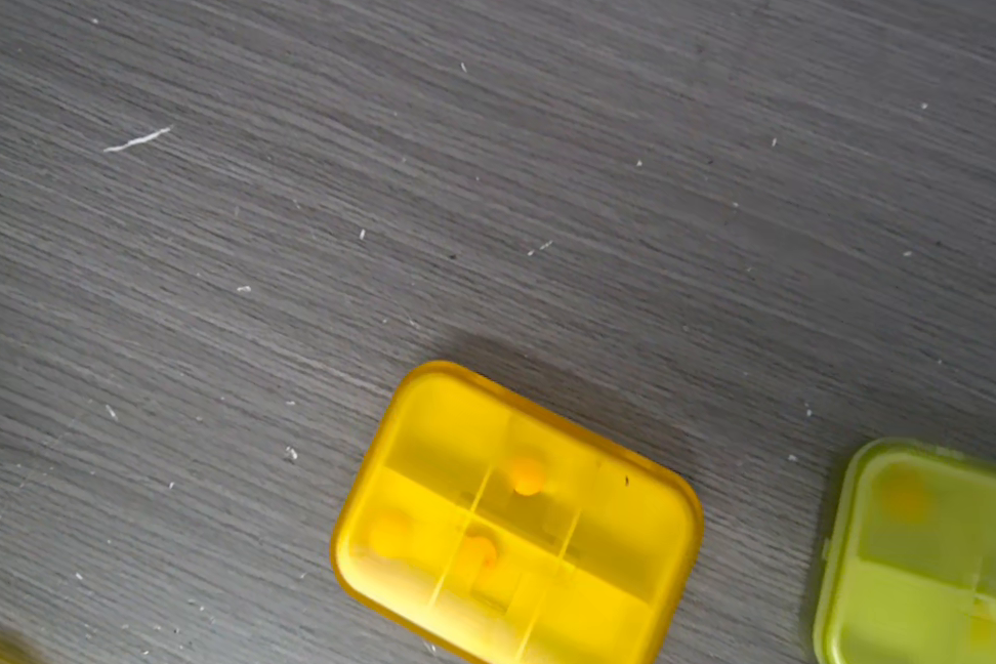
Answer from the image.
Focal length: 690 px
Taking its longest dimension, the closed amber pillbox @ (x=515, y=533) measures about 97 mm.
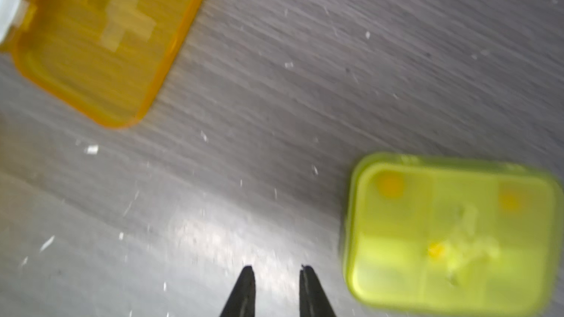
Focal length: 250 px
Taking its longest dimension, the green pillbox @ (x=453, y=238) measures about 113 mm.
